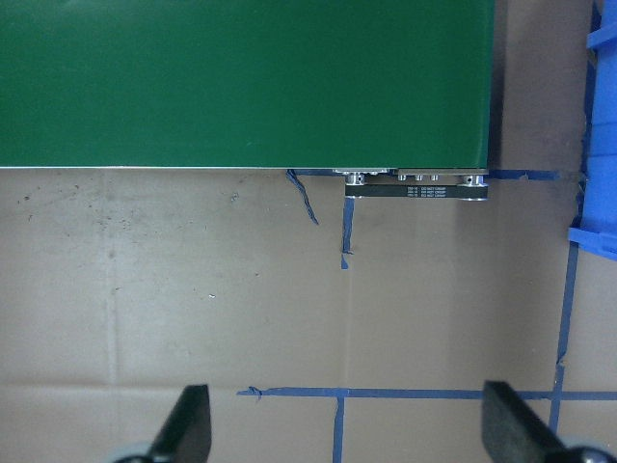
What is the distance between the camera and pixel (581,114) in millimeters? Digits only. 449
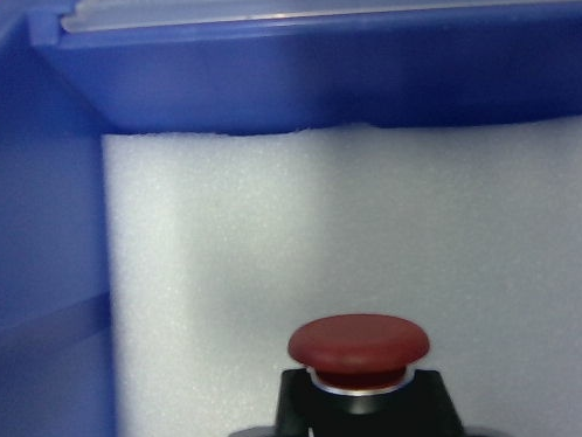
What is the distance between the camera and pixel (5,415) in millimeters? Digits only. 136
